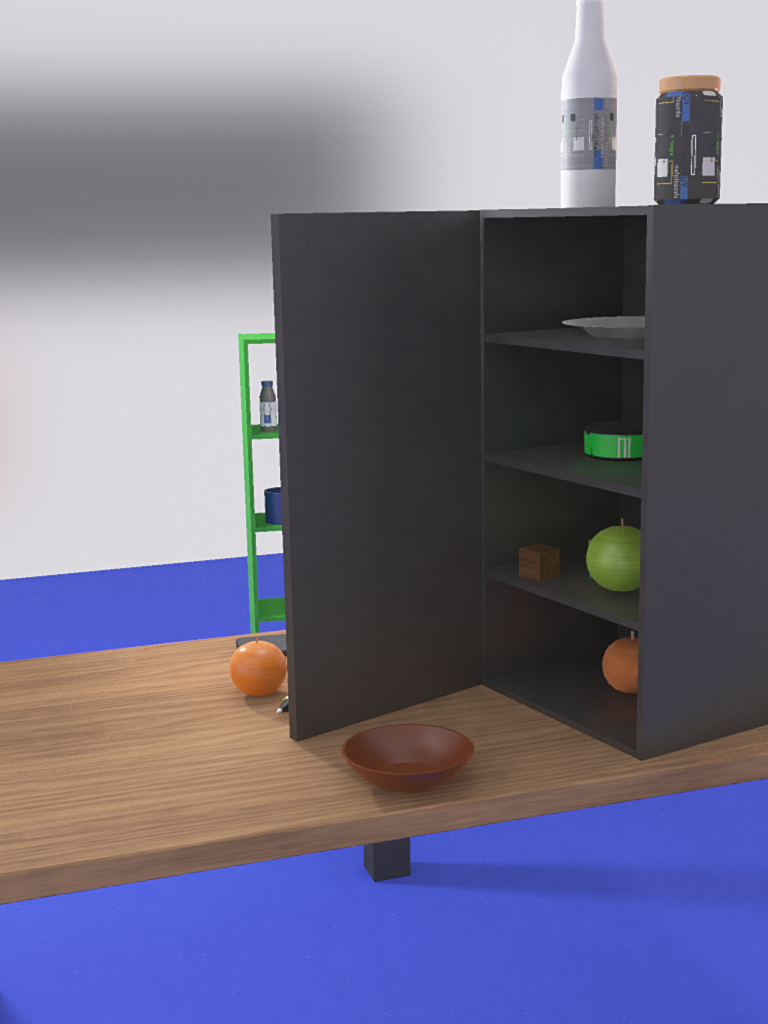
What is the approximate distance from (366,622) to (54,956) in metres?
1.68

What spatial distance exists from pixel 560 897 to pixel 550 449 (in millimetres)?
1713

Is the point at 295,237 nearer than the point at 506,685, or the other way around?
the point at 295,237

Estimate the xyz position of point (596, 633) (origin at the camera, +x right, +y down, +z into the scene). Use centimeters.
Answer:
(27.3, 15.6, 174.7)

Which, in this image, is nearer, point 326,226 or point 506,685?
point 326,226

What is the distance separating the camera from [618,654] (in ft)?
5.20

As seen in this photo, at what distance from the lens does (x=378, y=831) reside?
1.32 m

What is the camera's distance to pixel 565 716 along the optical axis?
5.047ft

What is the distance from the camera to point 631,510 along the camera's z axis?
171.2 centimetres

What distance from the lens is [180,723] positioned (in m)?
1.56

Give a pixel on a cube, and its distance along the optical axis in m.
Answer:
[539, 562], 1.571 m

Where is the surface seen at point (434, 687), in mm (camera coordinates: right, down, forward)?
(60, 209, 1617)

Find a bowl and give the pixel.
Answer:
(407, 756)

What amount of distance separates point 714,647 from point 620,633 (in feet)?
1.00

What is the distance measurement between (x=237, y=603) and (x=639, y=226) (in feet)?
13.04

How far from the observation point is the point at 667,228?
1.32 m

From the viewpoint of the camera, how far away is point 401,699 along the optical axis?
158.6cm

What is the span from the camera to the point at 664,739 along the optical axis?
1.44 m
